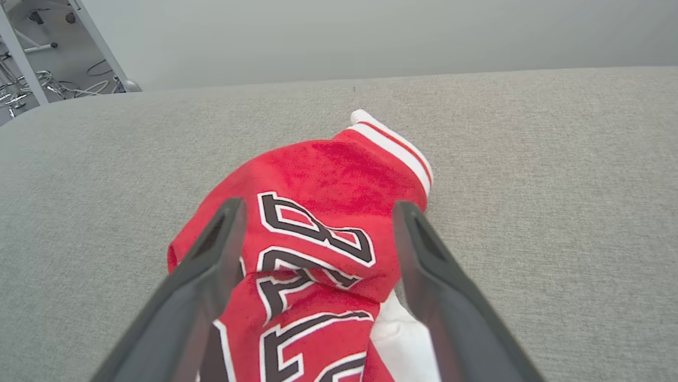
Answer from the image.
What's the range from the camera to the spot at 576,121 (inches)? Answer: 13.7 inches
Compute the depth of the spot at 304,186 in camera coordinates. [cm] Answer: 22.6 centimetres
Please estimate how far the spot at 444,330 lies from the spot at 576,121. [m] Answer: 0.346 metres
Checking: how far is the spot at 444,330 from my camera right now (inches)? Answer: 3.0 inches
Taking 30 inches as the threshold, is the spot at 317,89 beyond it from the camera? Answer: no
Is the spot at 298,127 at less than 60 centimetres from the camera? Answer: yes
